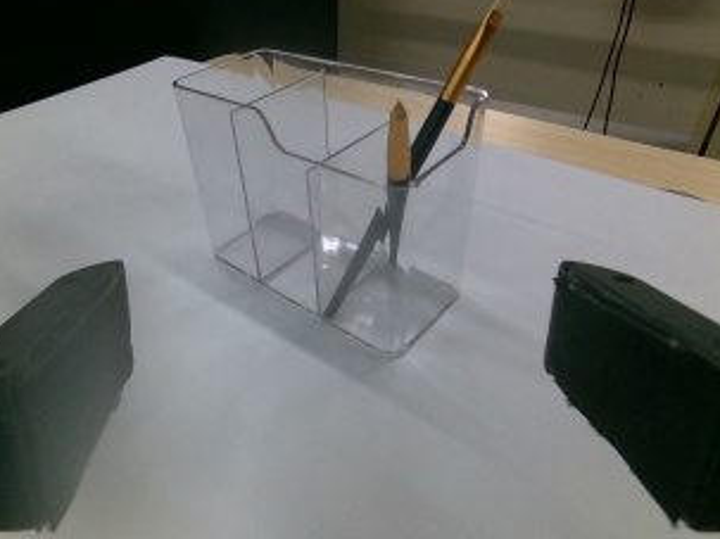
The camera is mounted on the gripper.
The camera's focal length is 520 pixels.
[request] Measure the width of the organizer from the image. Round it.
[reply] 0.13 m.
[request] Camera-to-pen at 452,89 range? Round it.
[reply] 0.20 m.
